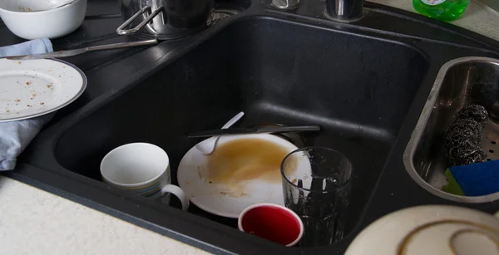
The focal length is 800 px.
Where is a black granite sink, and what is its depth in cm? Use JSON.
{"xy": [264, 95], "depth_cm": 124.9}
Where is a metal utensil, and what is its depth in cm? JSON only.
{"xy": [82, 51], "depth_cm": 108.8}
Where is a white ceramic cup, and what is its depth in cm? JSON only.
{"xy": [141, 172], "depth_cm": 98.3}
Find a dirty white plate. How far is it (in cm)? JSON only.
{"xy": [227, 192], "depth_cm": 106.2}
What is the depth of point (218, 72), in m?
1.18
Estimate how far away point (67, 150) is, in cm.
94.3
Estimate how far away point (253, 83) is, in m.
1.24
